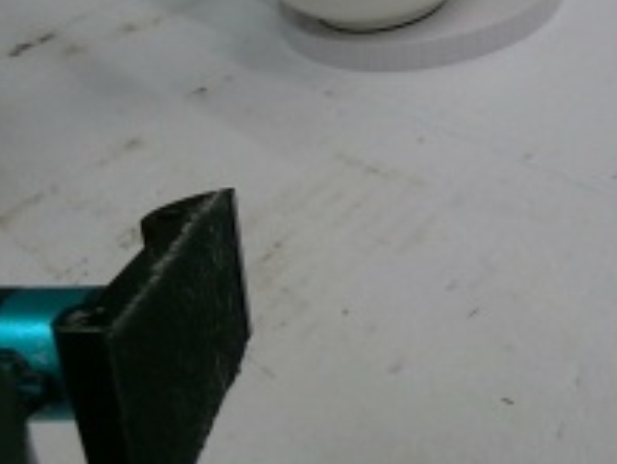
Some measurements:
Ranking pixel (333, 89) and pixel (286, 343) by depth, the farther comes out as pixel (333, 89).
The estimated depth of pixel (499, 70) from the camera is 332 mm.
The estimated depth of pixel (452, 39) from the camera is 340 mm.
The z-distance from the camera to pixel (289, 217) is 282 mm.
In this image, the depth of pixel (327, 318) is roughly 235 mm.
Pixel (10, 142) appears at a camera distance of 389 mm.
